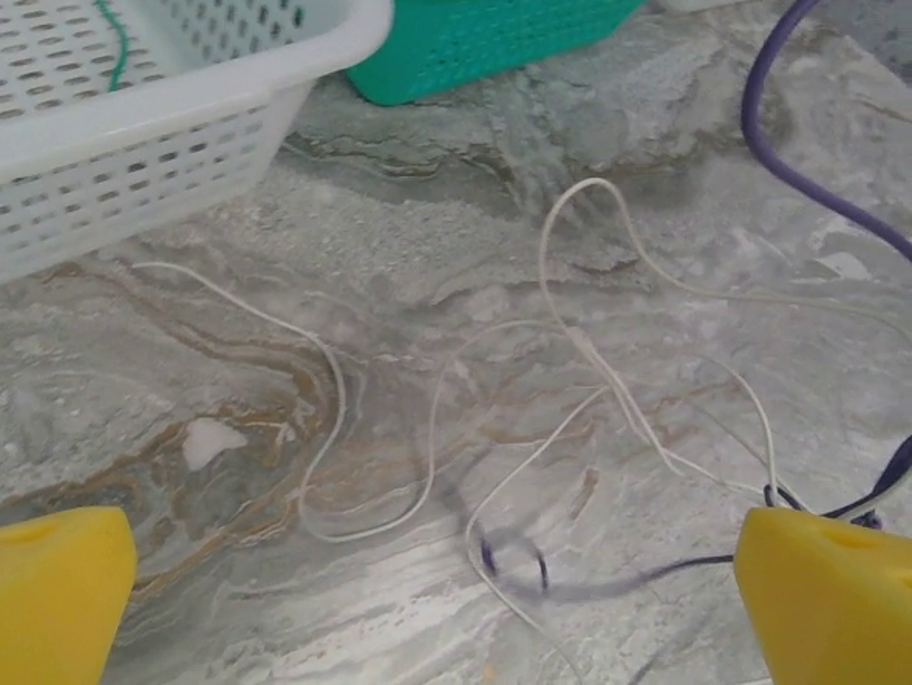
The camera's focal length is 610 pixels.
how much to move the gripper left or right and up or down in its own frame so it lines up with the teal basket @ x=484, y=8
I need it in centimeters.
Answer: 2.2 centimeters right / 7.9 centimeters up
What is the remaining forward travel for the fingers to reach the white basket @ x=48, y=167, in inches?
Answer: 2.9 inches
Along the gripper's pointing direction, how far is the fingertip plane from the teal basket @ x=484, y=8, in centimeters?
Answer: 23.0 centimeters
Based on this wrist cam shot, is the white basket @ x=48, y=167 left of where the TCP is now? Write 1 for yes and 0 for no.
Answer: 1
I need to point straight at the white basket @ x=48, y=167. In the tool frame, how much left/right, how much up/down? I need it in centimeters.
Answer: 9.2 centimeters left / 4.1 centimeters up
